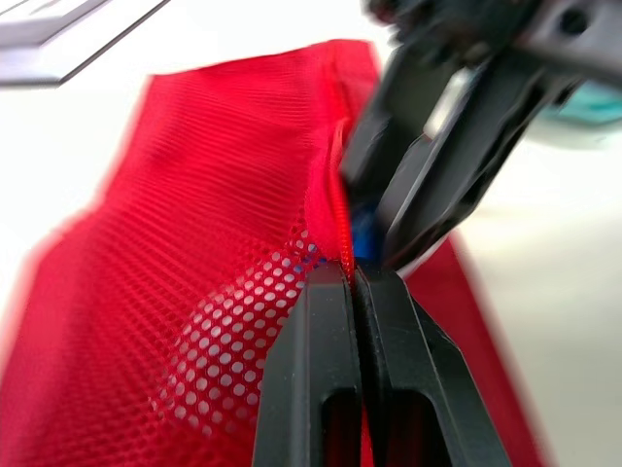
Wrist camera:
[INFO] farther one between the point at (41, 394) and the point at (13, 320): The point at (13, 320).
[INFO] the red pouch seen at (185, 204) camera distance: 16 cm.
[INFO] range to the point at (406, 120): 11 cm.
